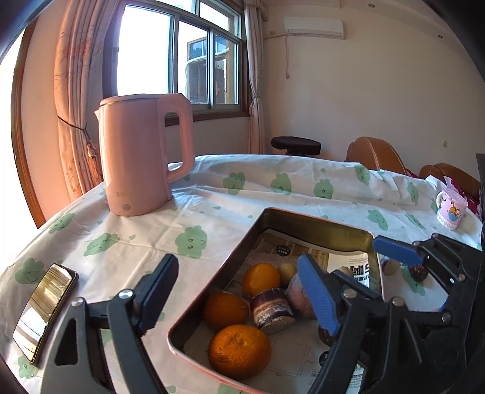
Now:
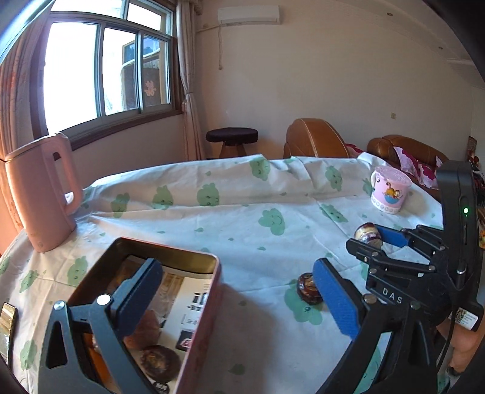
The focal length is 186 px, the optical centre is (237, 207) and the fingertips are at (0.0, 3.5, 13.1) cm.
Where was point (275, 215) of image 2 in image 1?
[378, 215]
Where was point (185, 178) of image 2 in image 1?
[302, 170]
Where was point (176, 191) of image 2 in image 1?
[296, 180]
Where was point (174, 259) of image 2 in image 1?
[317, 237]
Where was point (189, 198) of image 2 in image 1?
[306, 189]
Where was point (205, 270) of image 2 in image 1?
[346, 248]
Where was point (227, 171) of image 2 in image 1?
[338, 171]
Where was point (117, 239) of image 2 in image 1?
[266, 209]
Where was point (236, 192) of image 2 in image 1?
[346, 191]
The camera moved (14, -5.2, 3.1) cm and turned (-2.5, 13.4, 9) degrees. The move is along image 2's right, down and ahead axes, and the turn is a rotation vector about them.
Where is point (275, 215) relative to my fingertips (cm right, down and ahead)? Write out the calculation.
Same point in image 1: (378, 215)
Lens distortion: too large to triangulate
Depth by eye ≈ 32.1 cm
Right of the camera = (x − centre x) × depth / focal length = (275 − 237) × 32.1 / 186 = 6.6 cm
Down from the camera = (y − centre y) × depth / focal length = (215 − 207) × 32.1 / 186 = 1.4 cm
Offset = (right, down, depth) − fingertips = (6.6, 1.4, 32.1) − (0.0, 3.5, 13.1) = (6.6, -2.1, 19.0) cm
If I closed now, would that point be between the fingertips? no
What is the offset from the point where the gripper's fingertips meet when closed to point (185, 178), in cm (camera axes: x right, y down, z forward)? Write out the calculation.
Same point in image 1: (302, 170)
Lens distortion: too large to triangulate
Depth by eye ≈ 36.1 cm
Right of the camera ≈ -10.5 cm
Down from the camera ≈ -5.7 cm
Offset = (right, down, depth) − fingertips = (-10.5, -5.7, 36.1) − (0.0, 3.5, 13.1) = (-10.5, -9.2, 23.0) cm
If I closed now, would that point be between the fingertips? no
